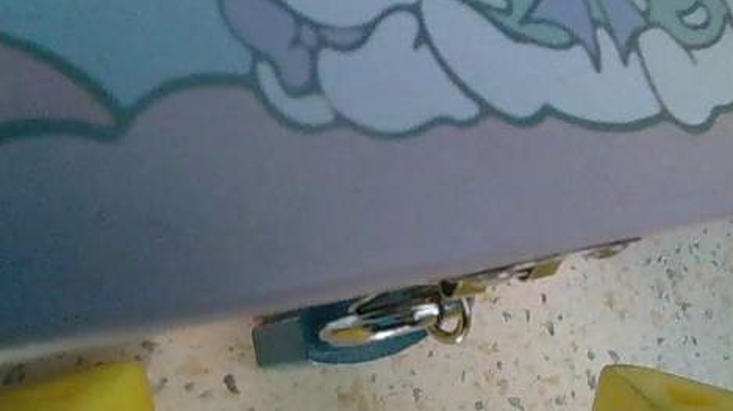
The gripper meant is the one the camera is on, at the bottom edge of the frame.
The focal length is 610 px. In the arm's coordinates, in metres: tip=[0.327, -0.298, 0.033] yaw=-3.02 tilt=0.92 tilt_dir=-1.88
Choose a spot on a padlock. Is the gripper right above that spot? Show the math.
Padlock: pixel (330, 335)
Spot straight below the gripper: (313, 394)
Gap right in the image ≈ -0.010 m (measured in the arm's xy plane; from this camera angle, the point appears right of the landing spot)
Gap up in the image ≈ 0.008 m
Image right, in the arm's axes = (cos(yaw), sin(yaw)) = (cos(-3.02), sin(-3.02)) = (-0.993, -0.121)
Image up, in the arm's axes = (-sin(yaw), cos(yaw)) = (0.121, -0.993)
Move = gap right · image right + gap up · image up = -0.010 · (-0.993, -0.121) + 0.008 · (0.121, -0.993) = (0.011, -0.007) m
Goal = tip + move = (0.327, -0.298) + (0.011, -0.007) = (0.338, -0.305) m
Distance to move = √(0.011² + (-0.007)²) = 0.013 m
Lined up (within 0.02 m)? 0.013 < 0.02, so yes
